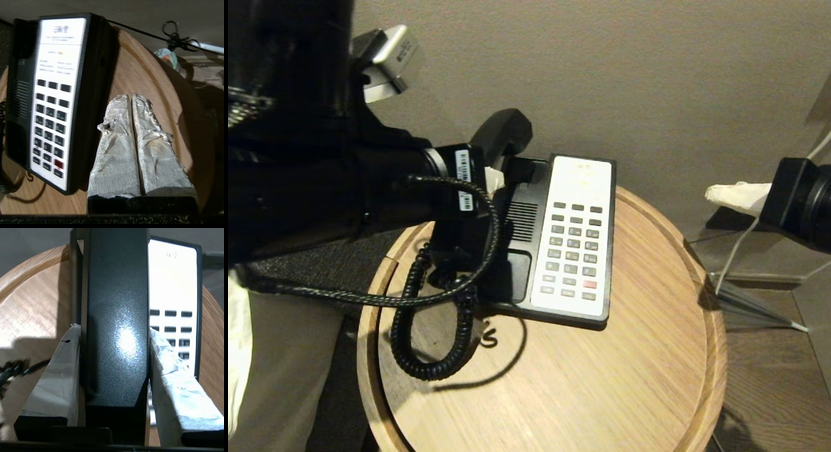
Q1. So how far away from us is the long black plastic phone handset at 117,321 in this picture?
A1. Looks like 0.093 m.

Q2. At what distance from the camera does the spot at pixel 9,375 appear?
A2. The camera is 0.199 m from the spot at pixel 9,375.

Q3. Could you figure out which of the spot at pixel 107,320 and the spot at pixel 11,365 is farther away?
A3. It's the spot at pixel 11,365.

Q4. how far is the long black plastic phone handset at 117,321 from the spot at pixel 11,365 in real life
A4. ~0.157 m

Q5. what depth is the spot at pixel 122,388 at
A5. The depth is 0.090 m.

Q6. What's the camera depth reading for the spot at pixel 95,296?
A6. It's roughly 0.093 m from the lens.

Q7. I need to know: is the spot at pixel 71,358 over 0.2 m from the camera?
A7. No.

